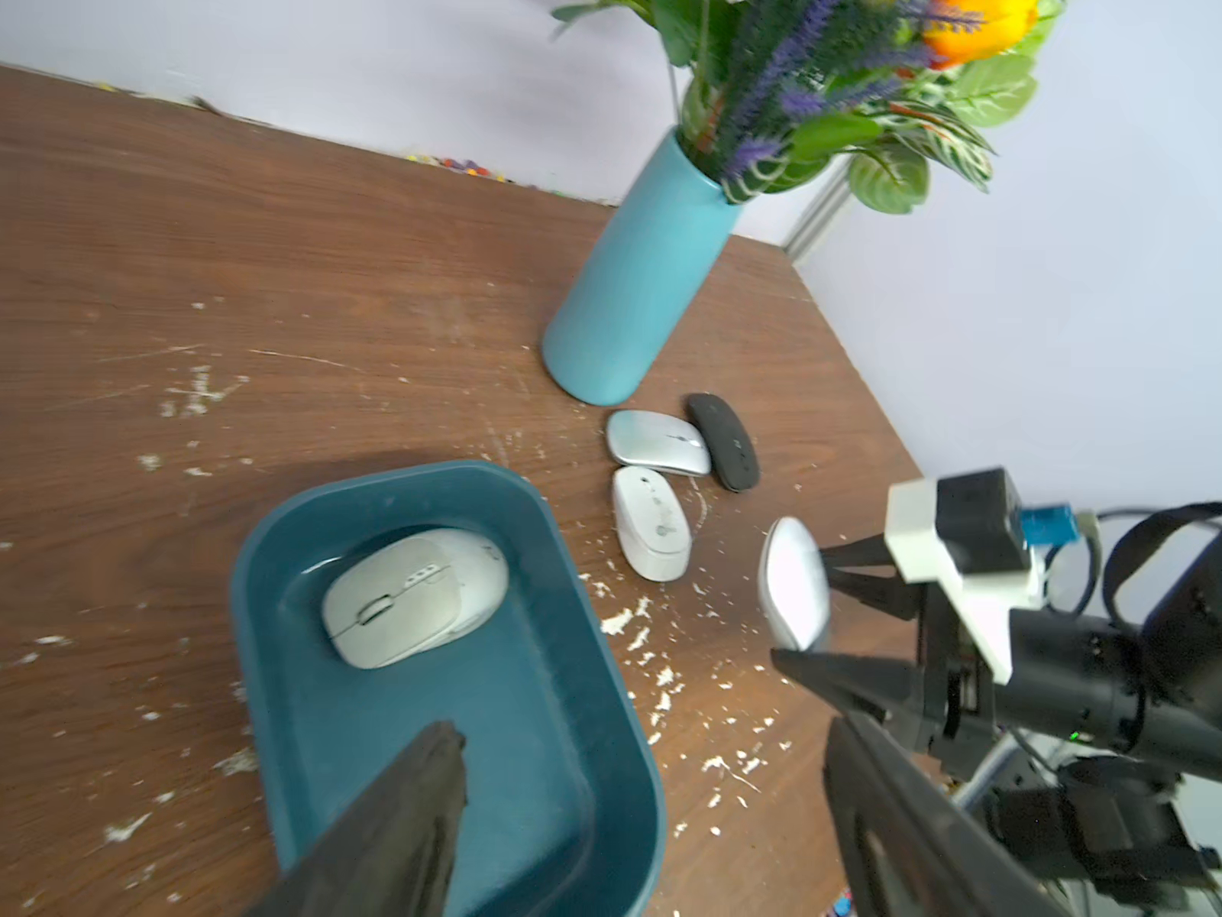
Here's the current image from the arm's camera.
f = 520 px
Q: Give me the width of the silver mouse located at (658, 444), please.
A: About 5 cm across.
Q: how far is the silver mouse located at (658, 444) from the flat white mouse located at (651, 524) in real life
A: About 9 cm.
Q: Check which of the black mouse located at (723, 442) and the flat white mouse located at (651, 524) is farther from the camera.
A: the black mouse
